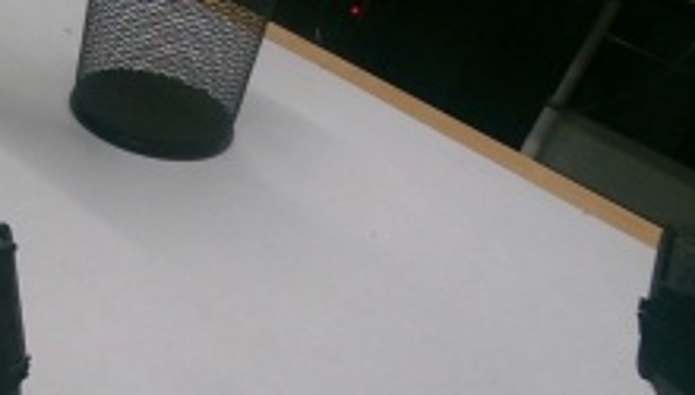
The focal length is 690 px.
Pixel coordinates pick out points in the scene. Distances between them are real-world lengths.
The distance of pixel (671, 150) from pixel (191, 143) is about 155 cm.
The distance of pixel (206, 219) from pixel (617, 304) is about 20 cm.
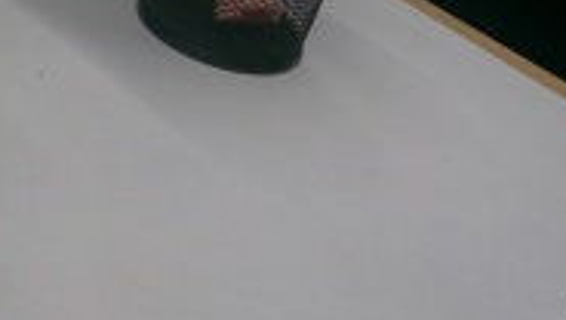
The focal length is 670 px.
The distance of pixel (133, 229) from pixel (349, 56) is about 20 cm.
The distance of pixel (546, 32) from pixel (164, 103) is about 159 cm.
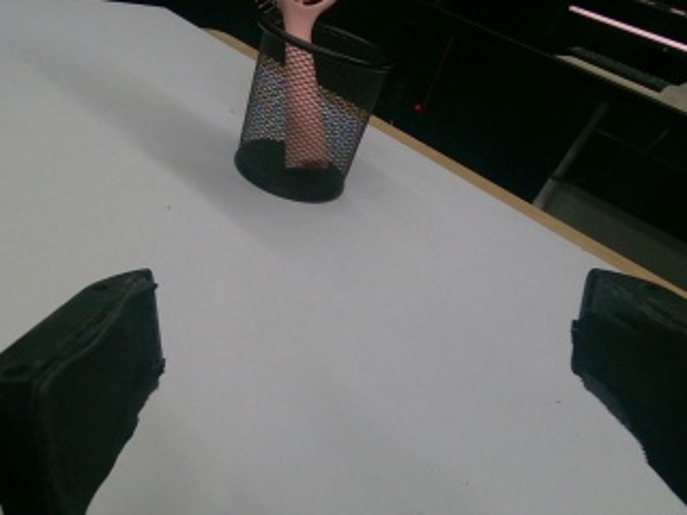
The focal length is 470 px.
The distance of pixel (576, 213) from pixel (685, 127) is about 70 cm.
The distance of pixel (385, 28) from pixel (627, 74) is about 74 cm.
